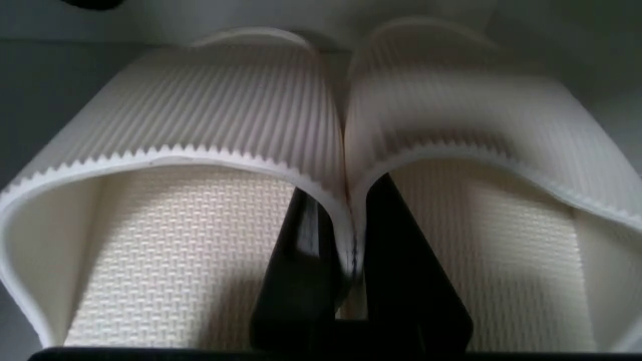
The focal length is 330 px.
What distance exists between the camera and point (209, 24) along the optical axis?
8.14 inches

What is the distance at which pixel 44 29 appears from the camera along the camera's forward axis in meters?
0.212

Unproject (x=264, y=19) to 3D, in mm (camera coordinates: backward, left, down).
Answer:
(-200, 34, -98)

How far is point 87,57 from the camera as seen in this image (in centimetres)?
21.5

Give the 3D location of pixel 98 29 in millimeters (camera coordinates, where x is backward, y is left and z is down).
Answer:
(-211, 143, -97)

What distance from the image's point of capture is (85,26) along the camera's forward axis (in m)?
0.210

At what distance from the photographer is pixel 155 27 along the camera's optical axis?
20.9cm

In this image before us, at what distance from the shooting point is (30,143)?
7.28 inches

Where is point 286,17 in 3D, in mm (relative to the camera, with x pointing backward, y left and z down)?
(-198, 20, -98)

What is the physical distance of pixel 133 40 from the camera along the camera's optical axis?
0.216 metres

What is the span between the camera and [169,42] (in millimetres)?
216

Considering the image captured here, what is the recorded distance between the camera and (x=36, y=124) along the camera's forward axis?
192mm
